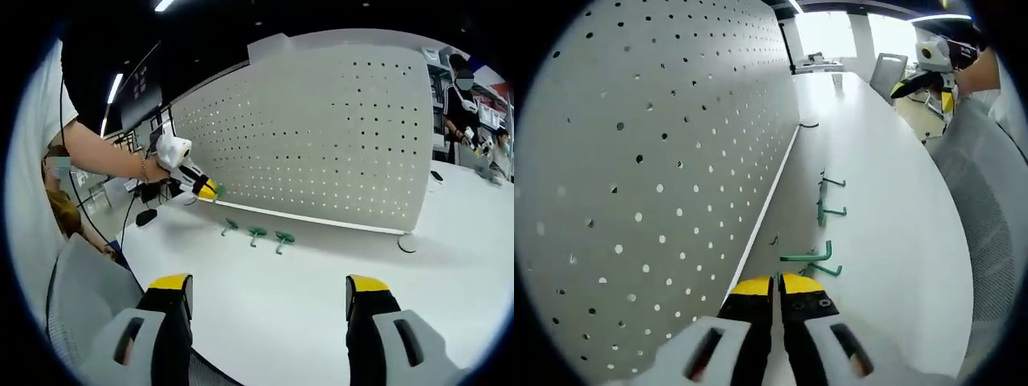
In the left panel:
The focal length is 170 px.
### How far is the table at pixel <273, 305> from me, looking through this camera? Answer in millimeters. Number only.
215

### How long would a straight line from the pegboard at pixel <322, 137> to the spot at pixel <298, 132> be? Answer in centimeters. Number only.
4.8

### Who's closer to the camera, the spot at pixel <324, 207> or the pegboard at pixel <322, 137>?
pegboard at pixel <322, 137>

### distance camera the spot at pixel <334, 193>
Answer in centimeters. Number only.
33.3

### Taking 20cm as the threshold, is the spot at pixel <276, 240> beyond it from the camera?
Yes.

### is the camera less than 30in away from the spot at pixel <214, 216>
Yes.

